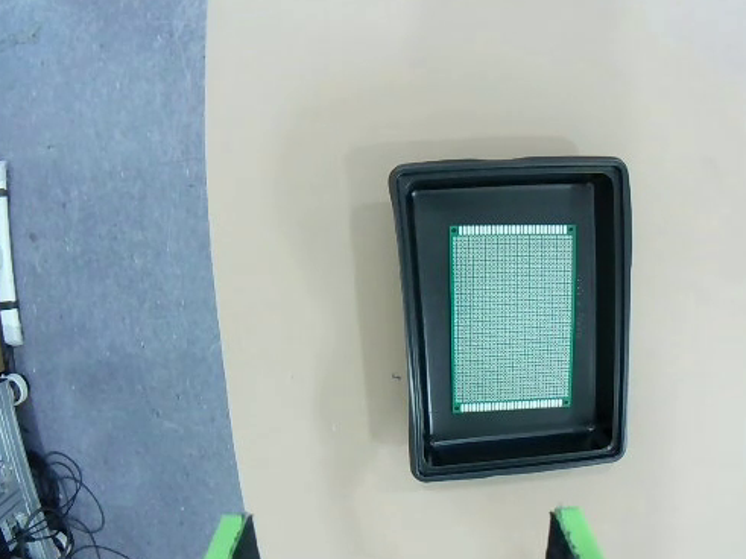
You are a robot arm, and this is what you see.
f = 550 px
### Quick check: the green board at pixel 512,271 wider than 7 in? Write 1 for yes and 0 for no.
0

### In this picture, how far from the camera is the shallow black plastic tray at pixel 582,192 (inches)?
It's about 12.4 in away.

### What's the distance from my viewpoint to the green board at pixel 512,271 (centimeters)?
That's 33.0 cm.

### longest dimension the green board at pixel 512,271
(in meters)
0.118 m, roughly.

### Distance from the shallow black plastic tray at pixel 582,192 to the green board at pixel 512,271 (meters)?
Best guess: 0.067 m.

